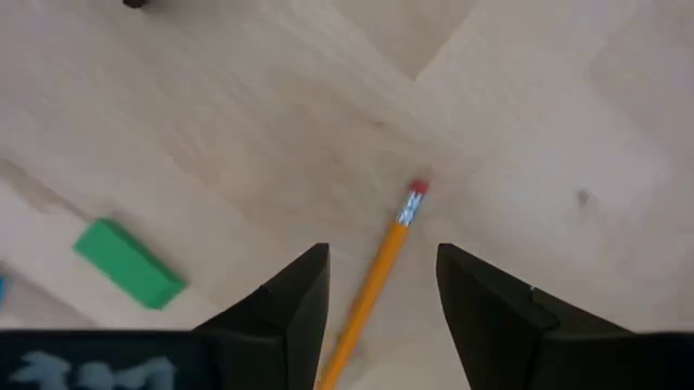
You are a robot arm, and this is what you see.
Relative to the camera, the point at [208, 166] sits at a depth of 158 mm.
Relative to the camera, the orange pencil at [382, 263] sits at a depth of 167 mm.
Relative to the camera, the point at [303, 161] sits at a depth of 157 mm.
Relative to the camera, the point at [445, 127] sits at a depth of 153 mm.
In this image, the depth of the point at [111, 101] is roughly 150 mm.
The z-distance from the camera to the point at [223, 167] is 158 mm.
Relative to the camera, the point at [292, 180] sits at a depth of 159 mm.
The distance from the camera to the point at [258, 260] is 170 mm.
